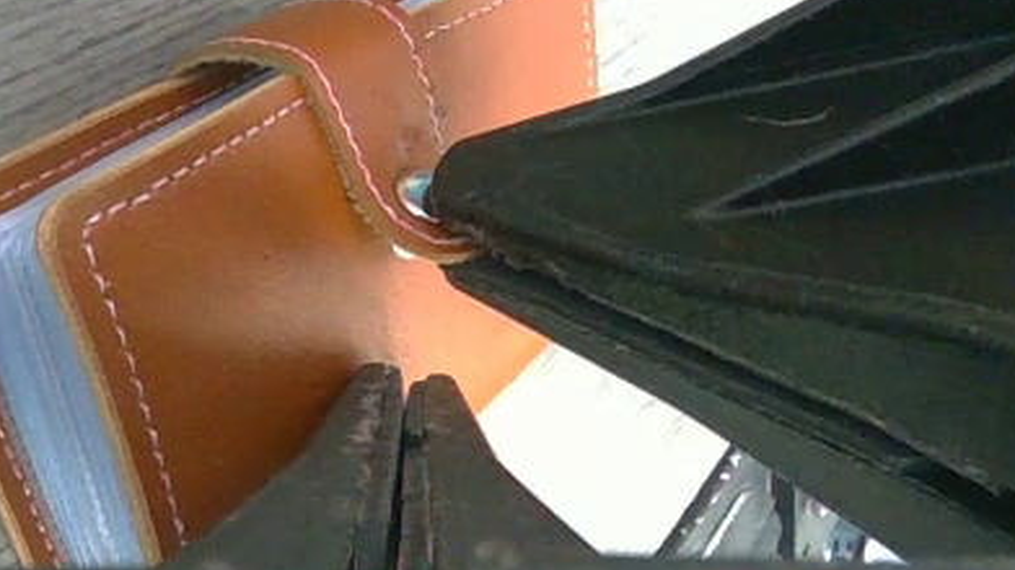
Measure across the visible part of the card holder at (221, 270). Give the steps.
Real size ≈ 4.4 cm
Opposite edges: (201, 50), (356, 366)
Size in pixels = √((356 − 201)² + (366 − 50)²) = 352 px
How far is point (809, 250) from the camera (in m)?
0.11
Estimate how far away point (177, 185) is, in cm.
11.4
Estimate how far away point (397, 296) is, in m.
0.15
